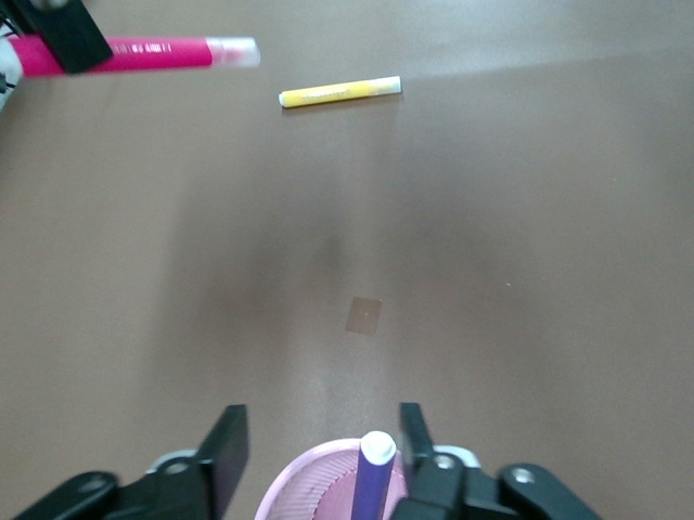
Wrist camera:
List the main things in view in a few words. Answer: Markers, pink container, black gripper parts
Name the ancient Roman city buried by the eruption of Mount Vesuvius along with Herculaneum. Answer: Pompeii
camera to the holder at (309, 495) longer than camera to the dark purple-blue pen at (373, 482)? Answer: yes
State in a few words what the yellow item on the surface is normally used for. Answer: Drawing or colouring
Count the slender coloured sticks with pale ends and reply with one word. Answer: Three
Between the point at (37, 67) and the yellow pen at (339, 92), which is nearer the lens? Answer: It's the point at (37, 67).
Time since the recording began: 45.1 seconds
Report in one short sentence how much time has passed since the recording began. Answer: 45.1 seconds have passed since the recording began.
